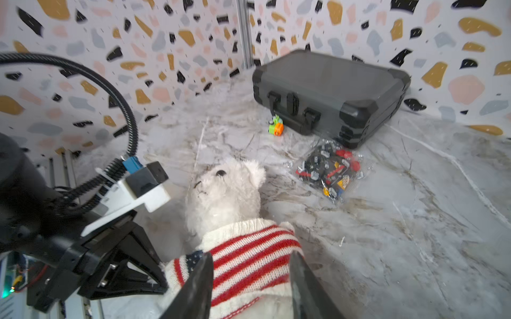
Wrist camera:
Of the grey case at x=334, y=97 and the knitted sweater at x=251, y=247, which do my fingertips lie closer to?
Go with the knitted sweater.
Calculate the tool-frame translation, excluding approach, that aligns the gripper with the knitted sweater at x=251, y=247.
You'd move 0.001 m right and 0.078 m down.
